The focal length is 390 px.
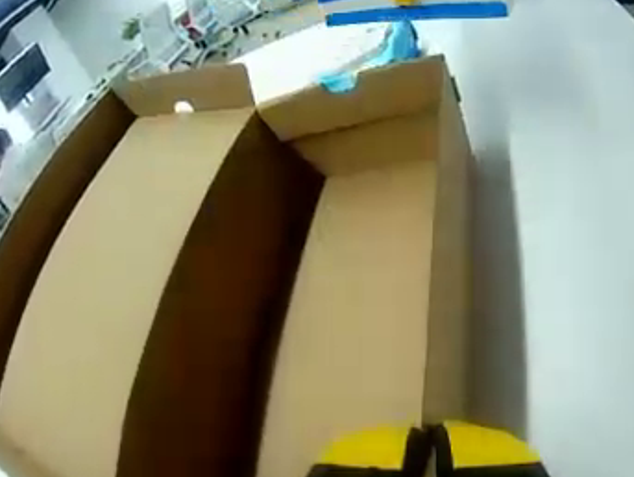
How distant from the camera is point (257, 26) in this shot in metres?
3.655

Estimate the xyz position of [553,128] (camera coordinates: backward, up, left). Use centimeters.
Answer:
(-25.7, 9.1, -18.1)

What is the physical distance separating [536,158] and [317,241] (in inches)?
6.96

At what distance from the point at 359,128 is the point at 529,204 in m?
0.135

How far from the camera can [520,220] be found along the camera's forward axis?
226mm

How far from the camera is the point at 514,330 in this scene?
0.188 m

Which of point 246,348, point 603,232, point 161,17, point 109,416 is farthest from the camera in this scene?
point 161,17

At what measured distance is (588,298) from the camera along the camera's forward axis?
173mm

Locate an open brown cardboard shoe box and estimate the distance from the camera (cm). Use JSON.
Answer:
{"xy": [198, 305], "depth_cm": 22.3}

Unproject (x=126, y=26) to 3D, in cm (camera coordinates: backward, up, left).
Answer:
(-324.3, 211.6, 211.5)

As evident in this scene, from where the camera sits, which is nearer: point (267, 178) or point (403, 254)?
point (403, 254)

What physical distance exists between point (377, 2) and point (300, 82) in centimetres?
30.6

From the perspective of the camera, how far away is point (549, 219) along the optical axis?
8.45 inches

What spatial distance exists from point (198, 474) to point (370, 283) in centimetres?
16.3

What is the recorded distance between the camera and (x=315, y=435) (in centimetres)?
20.6

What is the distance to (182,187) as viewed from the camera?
0.251 metres

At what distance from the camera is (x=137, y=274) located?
21.6 centimetres

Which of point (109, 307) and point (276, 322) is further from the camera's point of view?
point (276, 322)
